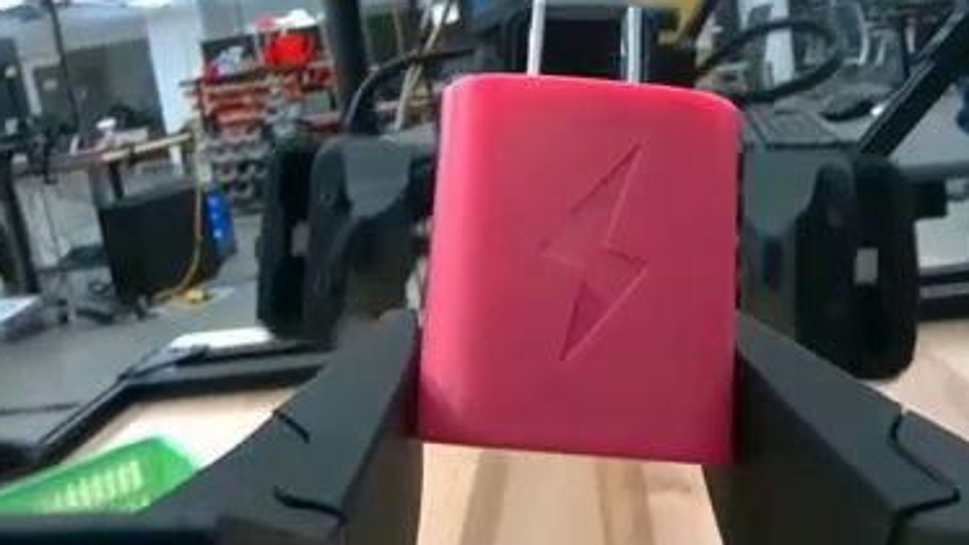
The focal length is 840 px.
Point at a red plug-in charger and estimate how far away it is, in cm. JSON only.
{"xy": [578, 356], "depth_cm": 7.9}
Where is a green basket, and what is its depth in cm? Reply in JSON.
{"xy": [115, 481], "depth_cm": 47.0}
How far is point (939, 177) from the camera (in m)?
0.859
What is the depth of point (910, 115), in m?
0.594
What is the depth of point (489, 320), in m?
0.079
